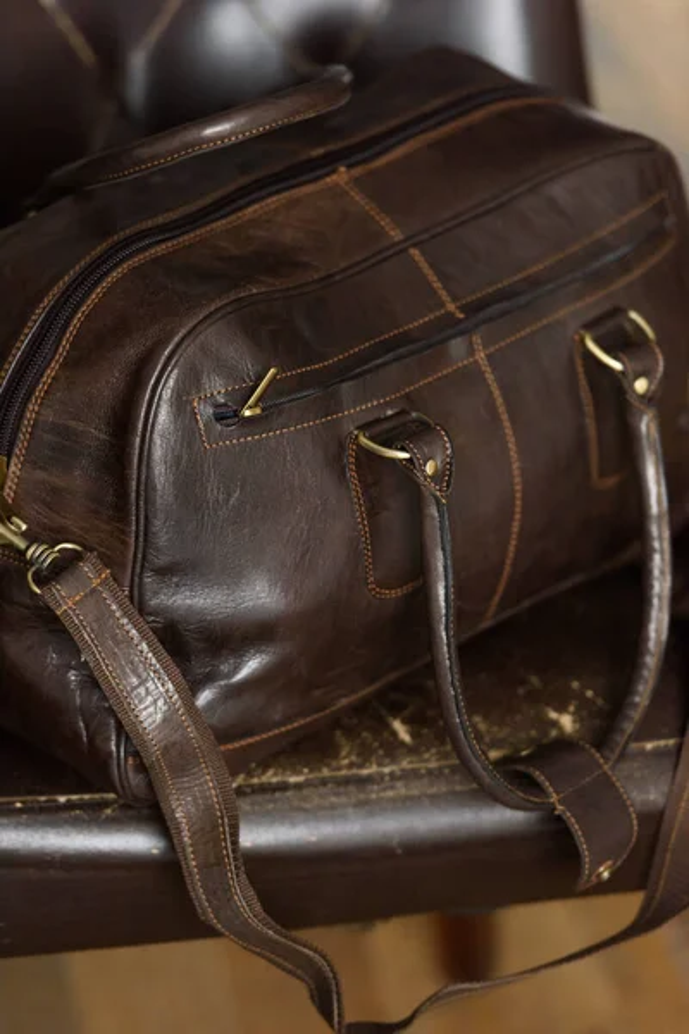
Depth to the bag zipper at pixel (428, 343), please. about 96.4 cm
